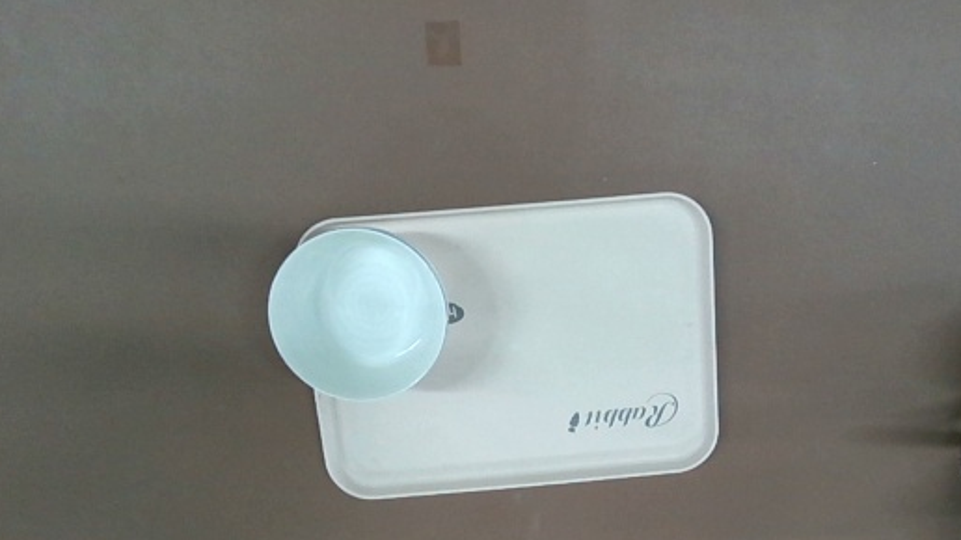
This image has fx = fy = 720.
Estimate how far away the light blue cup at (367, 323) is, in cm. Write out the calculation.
Physical size ≈ 12.0 cm
Edges: (294, 250), (421, 377)
Size in the image = √((421 − 294)² + (377 − 250)²) = 180 px
Depth = focal length × physical size ÷ size in the image = 720 × 12.0 ÷ 180 = 48.0 cm
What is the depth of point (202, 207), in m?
0.522
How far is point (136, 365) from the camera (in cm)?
54.5
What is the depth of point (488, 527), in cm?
58.4
